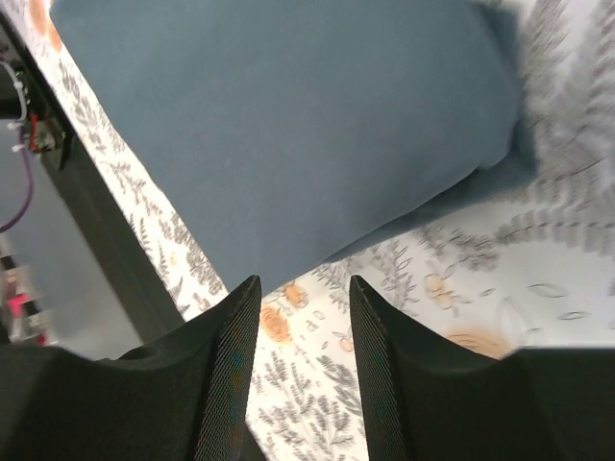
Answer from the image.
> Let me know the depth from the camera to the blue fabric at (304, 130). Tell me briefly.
Its depth is about 7.3 inches.
